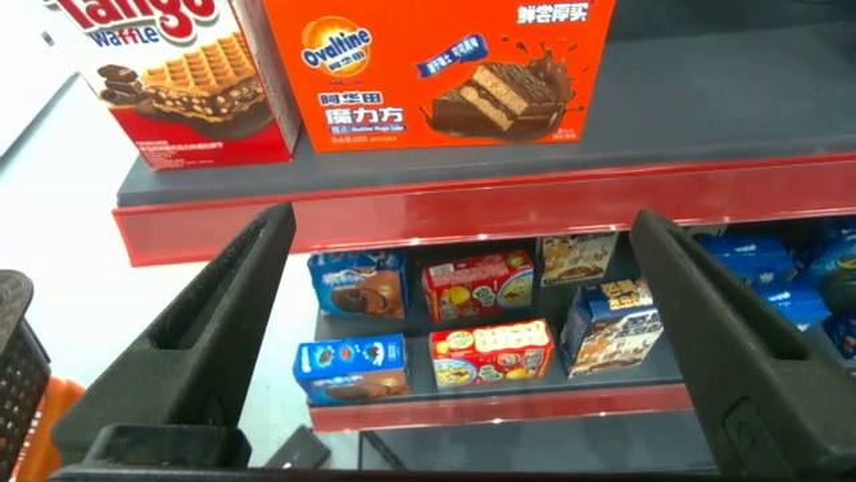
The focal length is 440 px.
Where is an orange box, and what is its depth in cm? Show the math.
Pixel: (420, 72)
Edges: (289, 75), (595, 75)
Size in the image = 595 - 289 = 306 px
Real size ≈ 15.5 cm
Depth = focal length · real size / size in the image = 440 · 15.5 / 306 = 22.3 cm
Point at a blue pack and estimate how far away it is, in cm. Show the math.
Pixel: (349, 370)
Edges: (295, 376), (405, 365)
Size in the image = √((405 - 295)² + (376 - 365)²) = 111 px
Real size ≈ 12.3 cm
Depth = focal length · real size / size in the image = 440 · 12.3 / 111 = 48.8 cm
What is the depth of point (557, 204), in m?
0.23
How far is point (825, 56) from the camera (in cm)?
27.9
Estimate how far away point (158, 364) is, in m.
0.07
